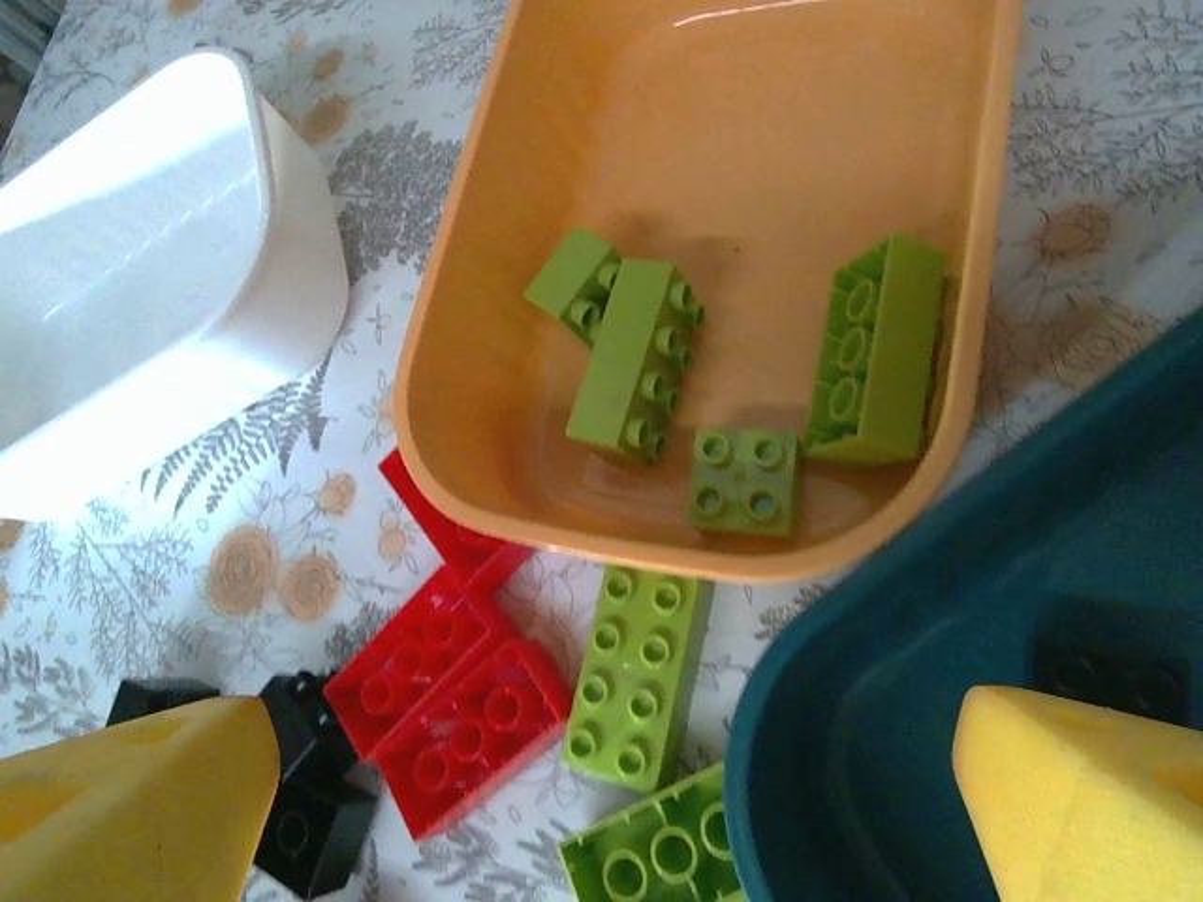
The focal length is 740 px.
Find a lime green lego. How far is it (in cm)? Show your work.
Position in the image: (640, 671)
Edges: (582, 666), (691, 690)
Span in pixels = √((691 − 582)² + (690 − 666)²) = 112 px
Actual span ≈ 3.4 cm
Depth = focal length × actual span ÷ span in pixels = 740 × 3.4 ÷ 112 = 22.5 cm
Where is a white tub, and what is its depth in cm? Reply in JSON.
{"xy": [151, 264], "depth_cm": 40.2}
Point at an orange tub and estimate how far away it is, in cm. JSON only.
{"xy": [470, 301], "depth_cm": 24.8}
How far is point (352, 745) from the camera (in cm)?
24.6
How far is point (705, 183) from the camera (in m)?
0.281
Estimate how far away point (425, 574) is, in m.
0.282
